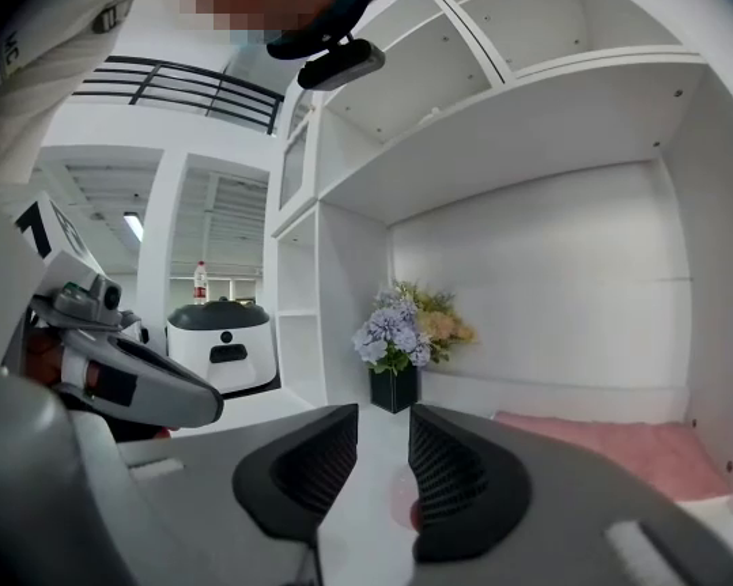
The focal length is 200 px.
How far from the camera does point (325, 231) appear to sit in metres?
0.55

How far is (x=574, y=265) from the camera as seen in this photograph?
0.34 meters

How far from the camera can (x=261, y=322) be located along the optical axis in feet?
3.84

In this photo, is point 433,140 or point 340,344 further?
point 340,344

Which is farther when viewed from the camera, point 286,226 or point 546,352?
point 286,226

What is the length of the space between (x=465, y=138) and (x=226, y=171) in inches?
97.39

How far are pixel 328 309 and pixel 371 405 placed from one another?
342mm

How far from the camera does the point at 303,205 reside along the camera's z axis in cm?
56.7

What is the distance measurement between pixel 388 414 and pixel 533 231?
0.65 metres

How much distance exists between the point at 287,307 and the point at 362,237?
398mm

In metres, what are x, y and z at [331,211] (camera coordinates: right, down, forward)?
(-0.102, -0.230, 0.566)

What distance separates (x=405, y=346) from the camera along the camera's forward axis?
0.45 m

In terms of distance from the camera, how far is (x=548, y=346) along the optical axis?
388mm

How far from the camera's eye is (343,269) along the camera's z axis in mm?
581

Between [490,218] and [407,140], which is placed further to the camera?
[490,218]

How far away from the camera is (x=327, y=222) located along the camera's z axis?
1.818ft

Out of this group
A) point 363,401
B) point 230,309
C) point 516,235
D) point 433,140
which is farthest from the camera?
point 230,309

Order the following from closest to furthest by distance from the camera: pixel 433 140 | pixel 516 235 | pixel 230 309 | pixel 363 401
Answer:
pixel 433 140
pixel 516 235
pixel 363 401
pixel 230 309

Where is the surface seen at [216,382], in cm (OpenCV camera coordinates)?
(-80.4, 45.5, 91.9)

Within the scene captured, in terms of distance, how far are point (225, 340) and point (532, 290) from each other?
1.33m

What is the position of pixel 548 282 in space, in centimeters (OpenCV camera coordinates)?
(44.4, -3.5, 39.2)

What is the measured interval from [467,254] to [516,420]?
0.49 m

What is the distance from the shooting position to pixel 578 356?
328 mm
